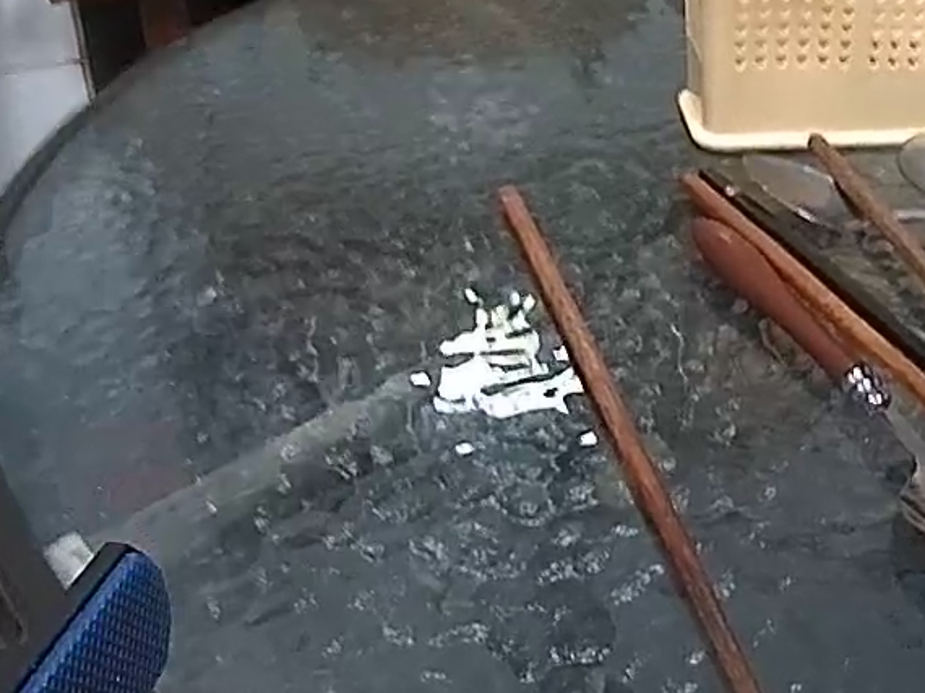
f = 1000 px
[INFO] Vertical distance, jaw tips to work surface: 80 mm
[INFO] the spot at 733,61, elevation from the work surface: 40 mm
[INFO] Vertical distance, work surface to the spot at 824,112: 17 mm
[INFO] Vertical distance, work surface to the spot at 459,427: 0 mm
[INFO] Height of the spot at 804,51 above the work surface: 44 mm
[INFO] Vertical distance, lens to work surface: 177 mm
